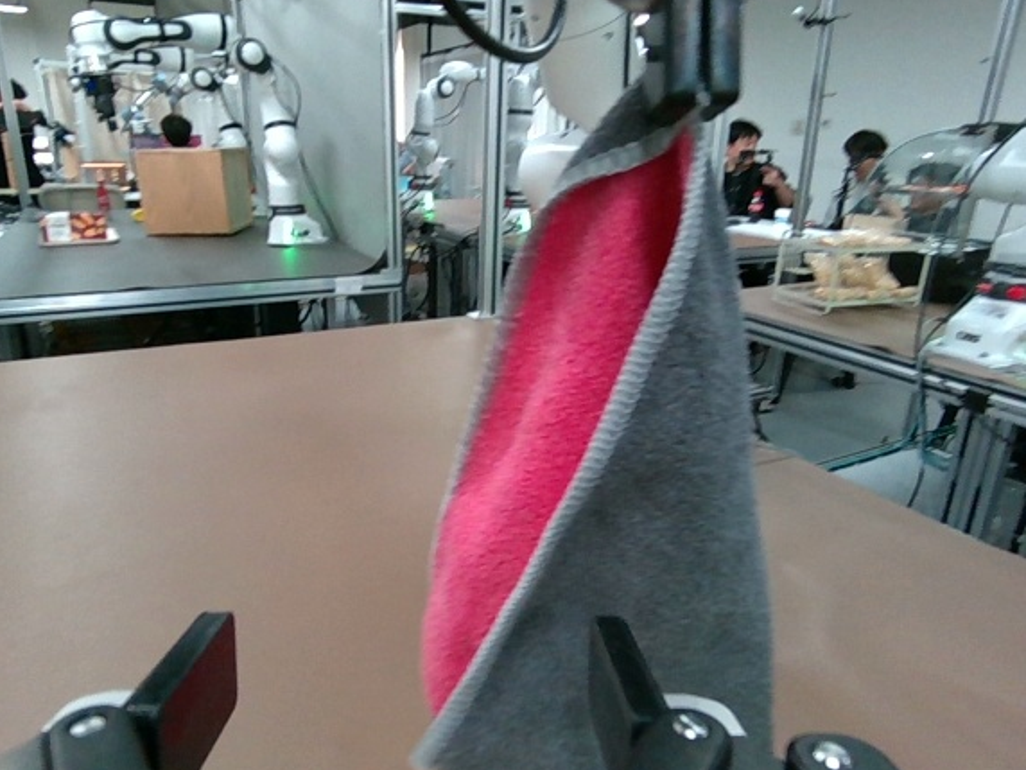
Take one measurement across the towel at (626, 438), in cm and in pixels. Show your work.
Physical span ≈ 8.6 cm
Opposite edges: (463, 441), (748, 437)
Span in pixels = sqrt((748 - 463)^2 + (441 - 437)^2) = 285 px
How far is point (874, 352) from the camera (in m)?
1.421
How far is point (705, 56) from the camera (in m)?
0.168
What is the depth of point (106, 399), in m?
1.061
